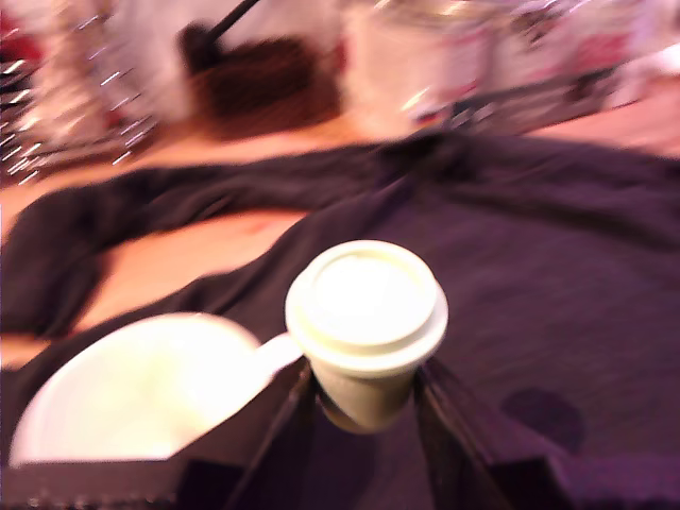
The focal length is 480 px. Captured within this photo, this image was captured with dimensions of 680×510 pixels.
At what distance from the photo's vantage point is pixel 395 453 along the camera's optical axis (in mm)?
232

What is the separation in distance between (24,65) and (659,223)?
52.8 centimetres

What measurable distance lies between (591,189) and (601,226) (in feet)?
0.122

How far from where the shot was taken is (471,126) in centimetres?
47.4

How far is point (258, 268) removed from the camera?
1.069 ft

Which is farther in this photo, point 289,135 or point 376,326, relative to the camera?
point 289,135

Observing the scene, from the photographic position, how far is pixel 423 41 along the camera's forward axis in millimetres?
421

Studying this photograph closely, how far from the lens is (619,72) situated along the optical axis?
52.4cm

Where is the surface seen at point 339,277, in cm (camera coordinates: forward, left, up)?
(11.3, 0.1, -0.4)

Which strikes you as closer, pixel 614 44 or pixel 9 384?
pixel 9 384

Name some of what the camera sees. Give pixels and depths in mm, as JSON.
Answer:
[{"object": "cream coffee capsule", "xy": [367, 308], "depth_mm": 106}]

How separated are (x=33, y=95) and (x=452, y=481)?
19.23 inches

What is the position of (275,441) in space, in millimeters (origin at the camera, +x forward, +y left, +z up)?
(86, 12, -33)

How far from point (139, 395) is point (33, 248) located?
7.36 inches

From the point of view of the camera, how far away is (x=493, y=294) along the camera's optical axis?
31.5 cm

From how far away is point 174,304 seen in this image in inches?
11.89

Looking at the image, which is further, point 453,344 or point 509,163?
point 509,163

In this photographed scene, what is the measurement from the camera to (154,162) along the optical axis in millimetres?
490
